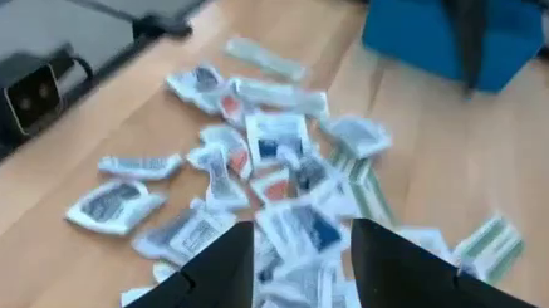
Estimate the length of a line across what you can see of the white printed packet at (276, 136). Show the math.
Real size ≈ 5.2 cm
Opposite edges: (249, 143), (307, 129)
Apparent size = √((307 − 249)² + (143 − 129)²) = 60 px
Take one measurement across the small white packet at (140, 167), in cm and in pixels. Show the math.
Real size ≈ 5.5 cm
Opposite edges: (99, 169), (180, 166)
Apparent size = √((180 − 99)² + (169 − 166)²) = 81 px
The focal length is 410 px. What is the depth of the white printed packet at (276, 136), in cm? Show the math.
Distance = focal length × real size ÷ apparent size = 410 × 5.2 ÷ 60 = 35.5 cm
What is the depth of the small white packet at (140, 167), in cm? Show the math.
Distance = focal length × real size ÷ apparent size = 410 × 5.5 ÷ 81 = 27.8 cm
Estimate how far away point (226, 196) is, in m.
0.289
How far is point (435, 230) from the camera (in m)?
0.299
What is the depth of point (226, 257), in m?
0.081
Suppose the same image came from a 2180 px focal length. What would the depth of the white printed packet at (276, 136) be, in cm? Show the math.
Distance = focal length × real size ÷ apparent size = 2180 × 5.2 ÷ 60 = 188.9 cm
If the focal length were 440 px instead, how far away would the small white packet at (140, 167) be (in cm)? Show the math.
Distance = focal length × real size ÷ apparent size = 440 × 5.5 ÷ 81 = 29.9 cm
